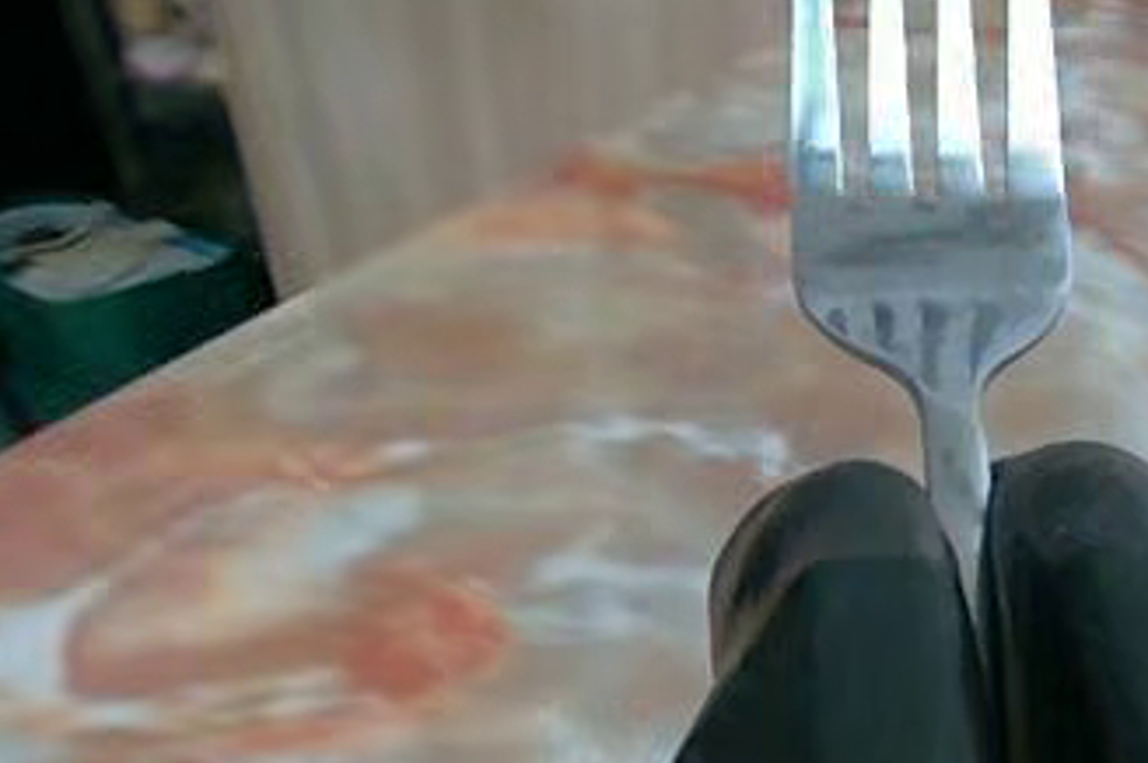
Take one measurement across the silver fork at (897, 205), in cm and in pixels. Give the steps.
Physical span: about 2.4 cm
Endpoints: (797, 208), (1066, 200)
Span in pixels = sqrt((1066 - 797)^2 + (208 - 200)^2) = 269 px
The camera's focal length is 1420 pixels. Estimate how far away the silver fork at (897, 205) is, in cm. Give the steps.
Depth = focal length * physical span / span in pixels = 1420 * 2.4 / 269 = 12.7 cm
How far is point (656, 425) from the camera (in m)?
0.391
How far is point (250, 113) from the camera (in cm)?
118.7
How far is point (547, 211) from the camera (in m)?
0.518
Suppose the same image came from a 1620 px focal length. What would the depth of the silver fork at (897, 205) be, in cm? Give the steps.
Depth = focal length * physical span / span in pixels = 1620 * 2.4 / 269 = 14.5 cm
